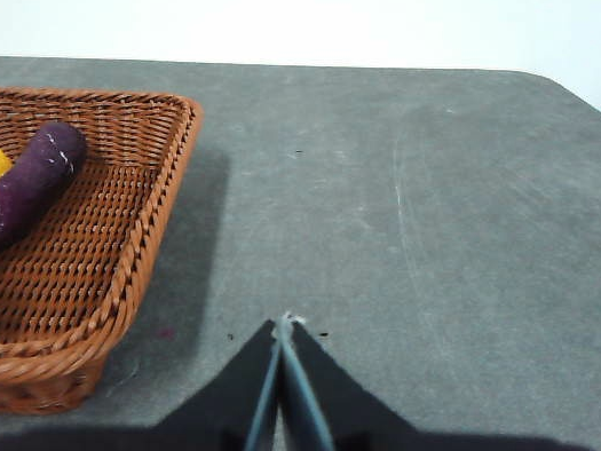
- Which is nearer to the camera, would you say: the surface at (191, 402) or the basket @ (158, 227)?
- Looks like the surface at (191, 402).
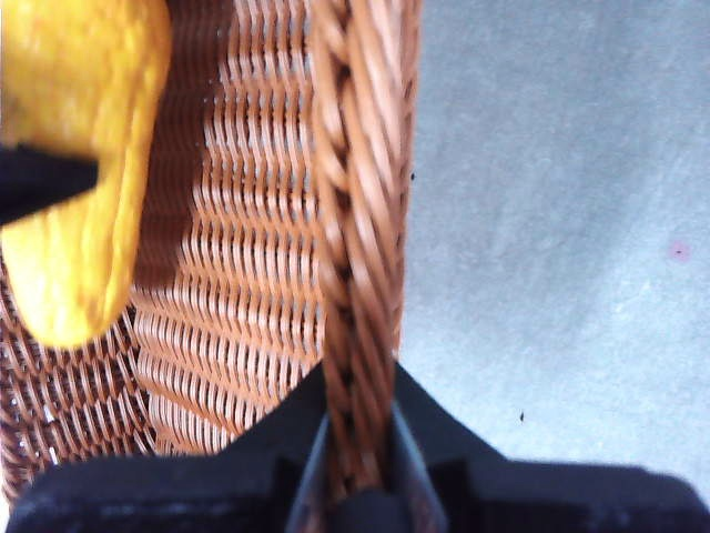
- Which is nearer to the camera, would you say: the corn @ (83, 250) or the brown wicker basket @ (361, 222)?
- Looks like the brown wicker basket.
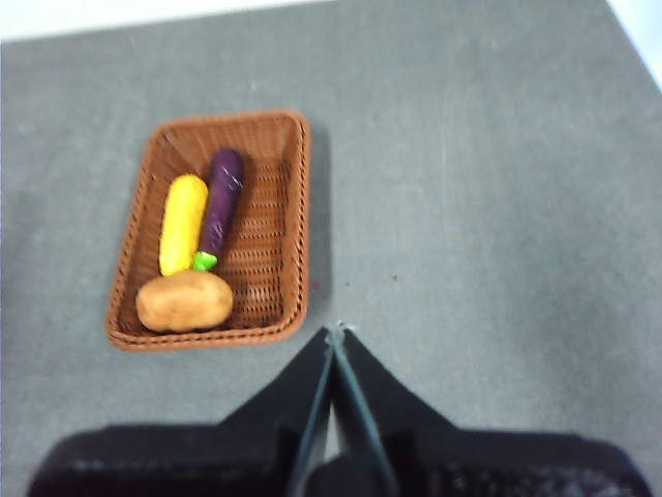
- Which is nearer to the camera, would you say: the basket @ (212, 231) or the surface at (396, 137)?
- Looks like the basket @ (212, 231).
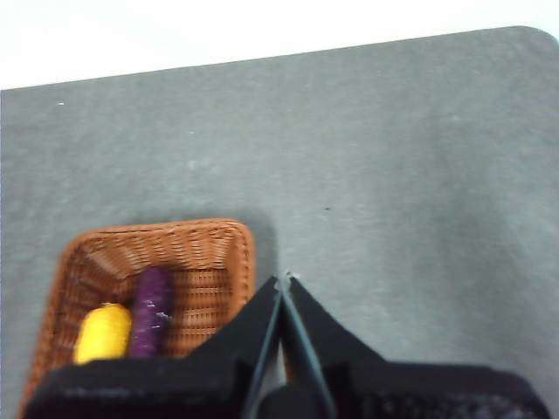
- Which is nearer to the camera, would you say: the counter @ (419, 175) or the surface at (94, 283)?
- Looks like the surface at (94, 283).
